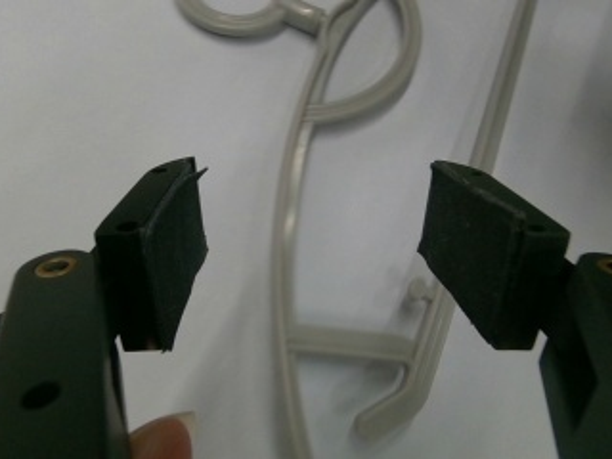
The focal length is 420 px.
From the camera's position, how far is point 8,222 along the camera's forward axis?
0.156 meters

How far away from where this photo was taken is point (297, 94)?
20.6 cm

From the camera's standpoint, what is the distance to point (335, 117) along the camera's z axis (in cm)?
20.2

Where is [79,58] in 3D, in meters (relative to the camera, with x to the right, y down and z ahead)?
(-0.106, -0.080, 0.189)

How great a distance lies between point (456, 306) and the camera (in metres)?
0.179

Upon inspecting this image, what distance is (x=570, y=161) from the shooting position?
0.226 meters

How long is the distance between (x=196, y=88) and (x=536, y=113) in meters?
0.184

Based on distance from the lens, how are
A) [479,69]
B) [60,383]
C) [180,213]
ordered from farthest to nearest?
[479,69] → [180,213] → [60,383]

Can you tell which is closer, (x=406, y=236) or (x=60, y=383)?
(x=60, y=383)

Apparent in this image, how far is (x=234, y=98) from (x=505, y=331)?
15.8cm

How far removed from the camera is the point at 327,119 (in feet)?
0.658

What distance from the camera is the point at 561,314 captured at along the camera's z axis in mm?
80

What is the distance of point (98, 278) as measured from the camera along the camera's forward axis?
0.235 feet

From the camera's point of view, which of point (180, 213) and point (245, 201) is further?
point (245, 201)

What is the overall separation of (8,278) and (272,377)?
105 millimetres

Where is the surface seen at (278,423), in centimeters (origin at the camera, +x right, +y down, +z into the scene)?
(-1.0, 7.1, 15.0)

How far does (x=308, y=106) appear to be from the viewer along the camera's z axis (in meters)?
0.202

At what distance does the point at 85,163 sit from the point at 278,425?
0.431 ft

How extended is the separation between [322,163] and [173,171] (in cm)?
10.6

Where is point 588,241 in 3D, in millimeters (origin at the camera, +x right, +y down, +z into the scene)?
(139, 6, 209)

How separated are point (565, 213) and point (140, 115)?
0.694 ft

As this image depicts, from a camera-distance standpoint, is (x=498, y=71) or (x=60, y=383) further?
(x=498, y=71)

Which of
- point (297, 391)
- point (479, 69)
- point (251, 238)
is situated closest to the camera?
point (297, 391)
